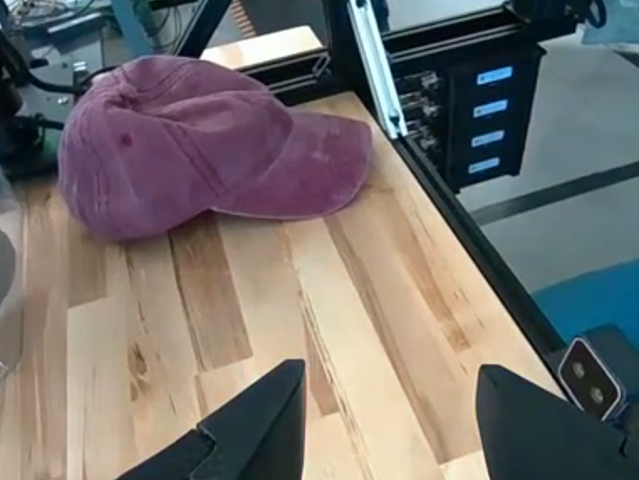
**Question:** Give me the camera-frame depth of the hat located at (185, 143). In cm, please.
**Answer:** Depth: 43.3 centimetres.

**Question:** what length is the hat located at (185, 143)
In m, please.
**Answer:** About 0.255 metres.

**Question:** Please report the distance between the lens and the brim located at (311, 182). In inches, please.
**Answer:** Close to 18.6 inches.

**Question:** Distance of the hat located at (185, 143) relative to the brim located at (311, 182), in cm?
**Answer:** The distance is about 10.8 centimetres.

